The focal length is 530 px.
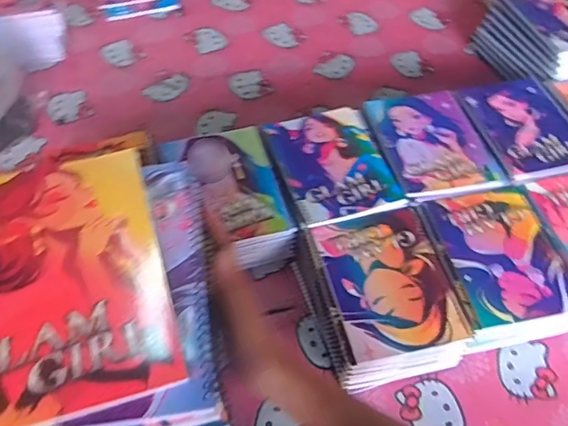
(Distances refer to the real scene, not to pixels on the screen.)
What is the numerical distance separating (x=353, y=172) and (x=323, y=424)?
0.42 m

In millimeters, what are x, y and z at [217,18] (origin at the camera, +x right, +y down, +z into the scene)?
(-139, -408, 1119)

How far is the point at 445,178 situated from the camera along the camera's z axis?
767 millimetres

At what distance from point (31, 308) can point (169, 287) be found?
0.287 ft

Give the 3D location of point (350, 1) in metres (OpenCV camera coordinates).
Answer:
(0.149, -0.478, 1.202)

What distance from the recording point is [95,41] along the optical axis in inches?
41.76

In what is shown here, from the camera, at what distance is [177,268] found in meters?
0.36

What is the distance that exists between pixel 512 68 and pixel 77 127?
80.3cm

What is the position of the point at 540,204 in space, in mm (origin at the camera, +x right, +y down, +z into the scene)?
(371, -11, 759)

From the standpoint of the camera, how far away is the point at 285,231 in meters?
0.71

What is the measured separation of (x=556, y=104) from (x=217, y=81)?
0.59 meters

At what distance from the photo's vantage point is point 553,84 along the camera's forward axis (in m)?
0.92

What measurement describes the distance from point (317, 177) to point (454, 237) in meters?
0.20

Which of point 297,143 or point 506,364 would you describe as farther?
point 297,143

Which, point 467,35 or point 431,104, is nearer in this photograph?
point 431,104

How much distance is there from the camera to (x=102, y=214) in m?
0.38

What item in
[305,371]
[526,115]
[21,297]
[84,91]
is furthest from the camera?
[84,91]

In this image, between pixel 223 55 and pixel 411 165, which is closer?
pixel 411 165

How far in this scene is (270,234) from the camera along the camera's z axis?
27.59 inches

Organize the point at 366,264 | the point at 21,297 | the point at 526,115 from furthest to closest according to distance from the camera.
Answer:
the point at 526,115 > the point at 366,264 > the point at 21,297

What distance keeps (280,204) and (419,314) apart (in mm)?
235

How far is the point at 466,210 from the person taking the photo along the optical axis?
0.74m

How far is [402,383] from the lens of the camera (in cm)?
66.6
